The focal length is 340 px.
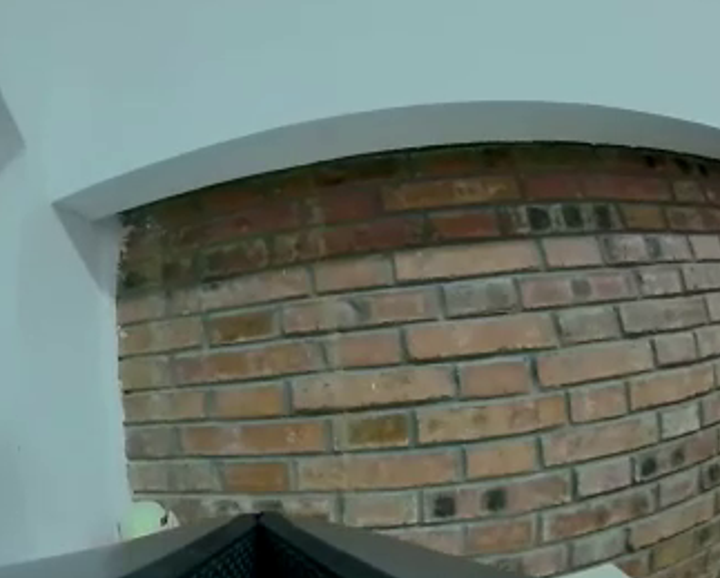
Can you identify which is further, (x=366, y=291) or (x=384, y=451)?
(x=366, y=291)

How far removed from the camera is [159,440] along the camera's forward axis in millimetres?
433

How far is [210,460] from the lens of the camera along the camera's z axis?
0.431m

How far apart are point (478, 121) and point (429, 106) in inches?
3.50

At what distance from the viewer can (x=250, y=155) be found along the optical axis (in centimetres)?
44.3

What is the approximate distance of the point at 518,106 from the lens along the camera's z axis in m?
0.443

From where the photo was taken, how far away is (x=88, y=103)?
0.410 meters

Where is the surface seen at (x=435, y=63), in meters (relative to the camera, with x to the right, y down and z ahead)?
(0.113, -0.302, 0.438)

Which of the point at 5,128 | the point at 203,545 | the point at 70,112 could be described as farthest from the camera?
the point at 70,112

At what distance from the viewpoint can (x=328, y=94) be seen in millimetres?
417

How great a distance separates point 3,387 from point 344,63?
0.616 m

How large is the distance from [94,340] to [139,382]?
106 millimetres

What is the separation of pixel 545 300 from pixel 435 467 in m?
0.301

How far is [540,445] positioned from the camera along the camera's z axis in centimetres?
46.6

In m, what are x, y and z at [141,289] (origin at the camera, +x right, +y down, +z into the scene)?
(-0.371, -0.011, 0.501)

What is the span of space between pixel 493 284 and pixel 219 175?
1.445 ft

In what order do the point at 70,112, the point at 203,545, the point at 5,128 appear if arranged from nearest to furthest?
the point at 203,545, the point at 5,128, the point at 70,112

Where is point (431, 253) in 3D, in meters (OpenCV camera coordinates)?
(0.109, -0.055, 0.533)

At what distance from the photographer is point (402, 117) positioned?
0.439 m

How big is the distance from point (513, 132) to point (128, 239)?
0.664 meters

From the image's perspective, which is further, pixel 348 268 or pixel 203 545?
pixel 348 268

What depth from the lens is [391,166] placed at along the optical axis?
56.9cm
